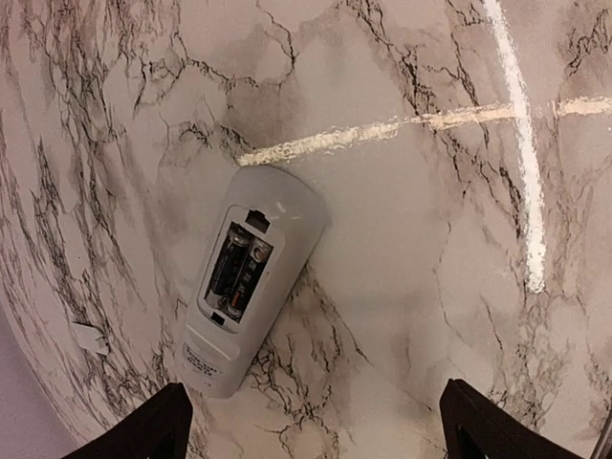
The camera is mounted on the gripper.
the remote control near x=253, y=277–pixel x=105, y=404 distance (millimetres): 298
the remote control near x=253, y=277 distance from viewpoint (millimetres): 136
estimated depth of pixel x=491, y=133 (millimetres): 109
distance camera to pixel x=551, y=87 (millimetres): 95
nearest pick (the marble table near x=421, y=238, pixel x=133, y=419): pixel x=133, y=419
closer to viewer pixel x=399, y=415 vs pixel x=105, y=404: pixel x=399, y=415
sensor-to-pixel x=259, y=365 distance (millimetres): 176
